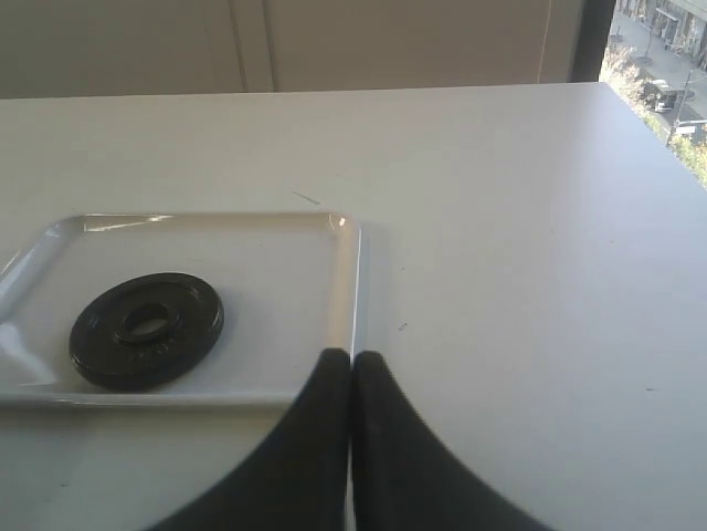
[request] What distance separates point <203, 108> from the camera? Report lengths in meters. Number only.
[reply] 0.712
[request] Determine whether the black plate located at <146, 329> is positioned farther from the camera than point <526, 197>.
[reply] nope
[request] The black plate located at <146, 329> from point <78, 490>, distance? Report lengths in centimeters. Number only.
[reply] 11.0
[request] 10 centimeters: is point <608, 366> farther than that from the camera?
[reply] yep
